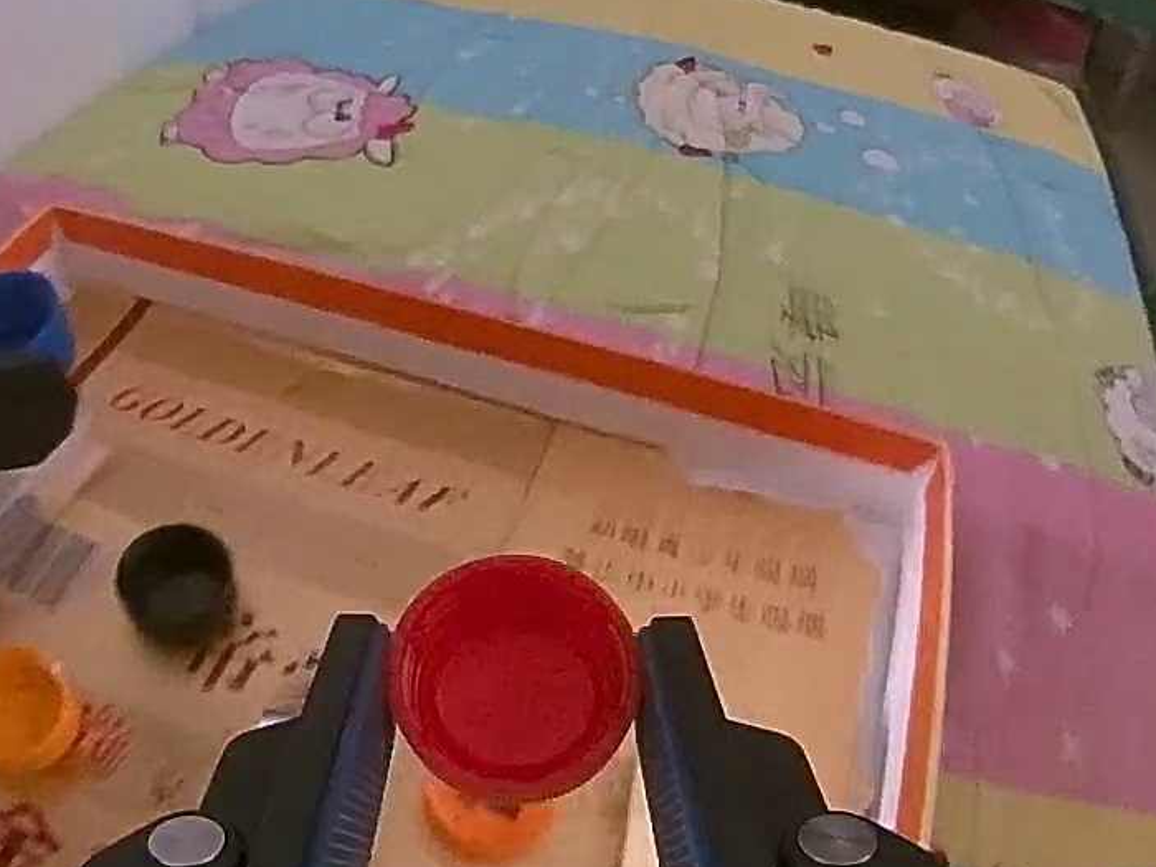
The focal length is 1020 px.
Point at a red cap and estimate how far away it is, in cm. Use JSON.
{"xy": [517, 669], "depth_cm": 11.7}
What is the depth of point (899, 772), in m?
0.209
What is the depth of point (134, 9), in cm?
48.5
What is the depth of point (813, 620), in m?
0.258
